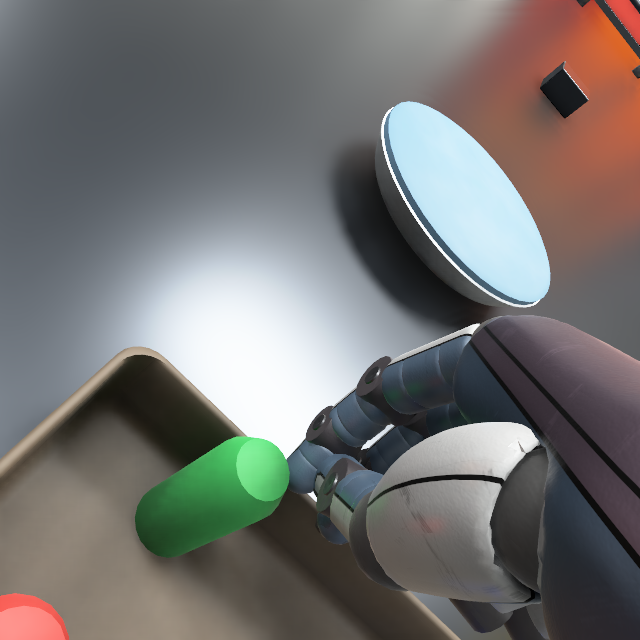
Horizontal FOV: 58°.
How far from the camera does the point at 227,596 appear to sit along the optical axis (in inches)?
6.99

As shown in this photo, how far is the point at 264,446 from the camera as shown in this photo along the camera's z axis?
0.479ft

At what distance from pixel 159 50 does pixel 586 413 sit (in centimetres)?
29.3

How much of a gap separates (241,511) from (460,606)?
0.055m

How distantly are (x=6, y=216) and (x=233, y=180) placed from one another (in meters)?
0.114

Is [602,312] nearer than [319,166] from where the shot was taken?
No

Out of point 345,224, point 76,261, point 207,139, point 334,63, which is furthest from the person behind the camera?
point 334,63

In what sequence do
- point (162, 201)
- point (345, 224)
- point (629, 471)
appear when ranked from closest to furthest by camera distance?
1. point (629, 471)
2. point (162, 201)
3. point (345, 224)

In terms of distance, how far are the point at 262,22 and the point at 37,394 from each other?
0.308m

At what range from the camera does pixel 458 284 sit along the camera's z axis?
0.338 m

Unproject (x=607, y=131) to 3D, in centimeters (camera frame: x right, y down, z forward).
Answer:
(52.1, -34.1, 103.7)

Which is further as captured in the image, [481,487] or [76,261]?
[76,261]

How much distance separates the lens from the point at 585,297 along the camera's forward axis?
531 millimetres

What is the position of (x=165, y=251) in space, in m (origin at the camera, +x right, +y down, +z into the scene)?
(-0.063, -0.028, 0.232)

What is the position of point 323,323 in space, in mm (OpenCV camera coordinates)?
(2, 2, 274)

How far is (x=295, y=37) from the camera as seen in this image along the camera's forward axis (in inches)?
15.87

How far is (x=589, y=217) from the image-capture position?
0.675m

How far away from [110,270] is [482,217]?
0.780 feet

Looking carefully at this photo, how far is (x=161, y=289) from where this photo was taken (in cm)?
22.2

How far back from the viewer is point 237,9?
36.9 cm

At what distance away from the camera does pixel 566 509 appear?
63 mm

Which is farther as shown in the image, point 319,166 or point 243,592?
point 319,166

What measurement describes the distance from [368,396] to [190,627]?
0.089 metres
